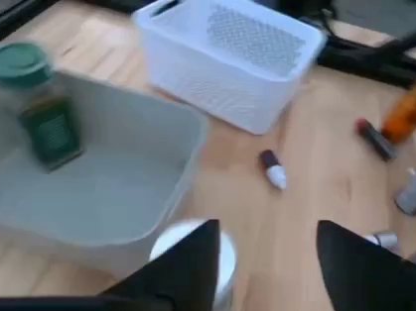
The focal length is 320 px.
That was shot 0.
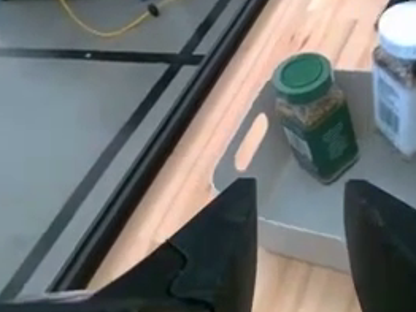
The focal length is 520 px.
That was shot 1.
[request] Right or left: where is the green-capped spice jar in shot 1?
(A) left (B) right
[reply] B
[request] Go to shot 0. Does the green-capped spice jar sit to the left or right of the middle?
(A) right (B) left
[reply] B
